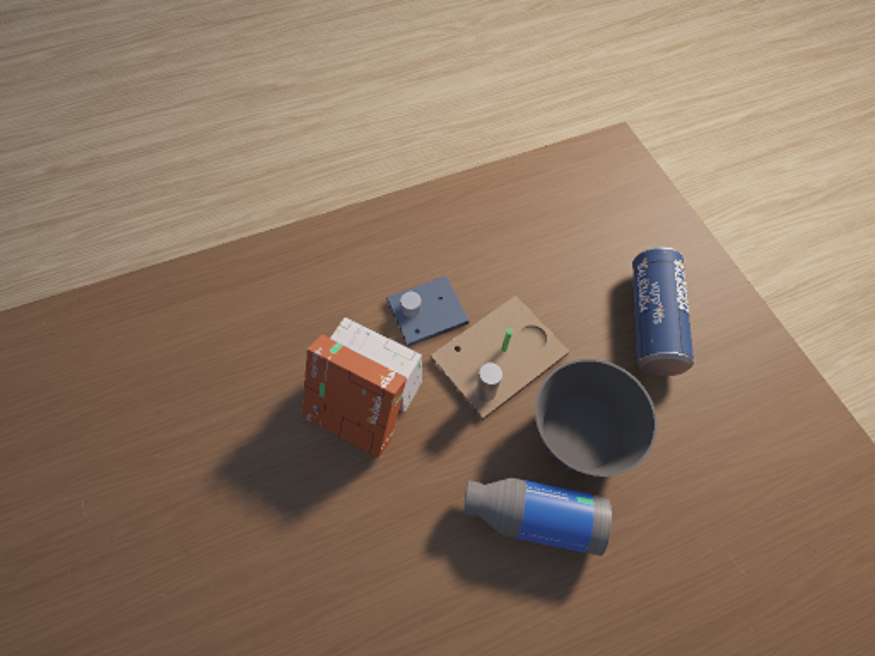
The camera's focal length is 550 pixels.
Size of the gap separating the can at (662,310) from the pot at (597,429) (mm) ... 41
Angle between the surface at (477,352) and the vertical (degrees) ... 90
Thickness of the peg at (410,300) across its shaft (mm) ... 22
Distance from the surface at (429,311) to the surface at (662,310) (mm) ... 241
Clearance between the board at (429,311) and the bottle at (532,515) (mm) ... 159
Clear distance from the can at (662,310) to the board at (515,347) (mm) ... 68
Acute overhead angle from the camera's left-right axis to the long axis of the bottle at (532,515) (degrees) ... 11
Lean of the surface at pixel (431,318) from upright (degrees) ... 90
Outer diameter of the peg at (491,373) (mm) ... 21
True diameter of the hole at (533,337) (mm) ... 30
